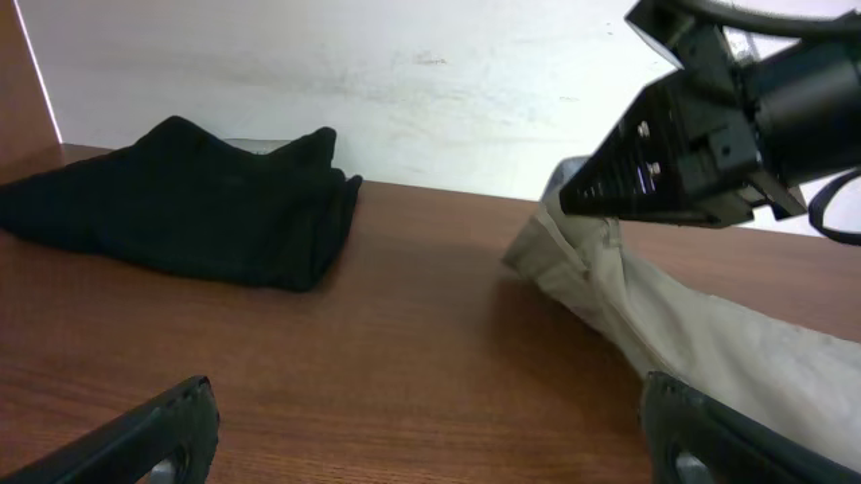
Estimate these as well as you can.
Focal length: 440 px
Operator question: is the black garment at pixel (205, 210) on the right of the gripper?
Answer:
No
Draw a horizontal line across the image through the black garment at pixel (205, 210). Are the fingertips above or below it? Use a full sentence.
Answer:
The fingertips appear below the black garment at pixel (205, 210) in the image.
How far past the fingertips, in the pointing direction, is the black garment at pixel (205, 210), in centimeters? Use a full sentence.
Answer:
The fingertips would draw level with the black garment at pixel (205, 210) after a forward move of 34.7 cm.
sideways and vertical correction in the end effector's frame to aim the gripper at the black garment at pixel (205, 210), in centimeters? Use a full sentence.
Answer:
The in-plane displacement from the gripper axis to the black garment at pixel (205, 210) amounts to 23.5 cm left and 9.5 cm down.
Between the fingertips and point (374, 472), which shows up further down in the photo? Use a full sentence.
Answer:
Point (374, 472) is further down in the photo.
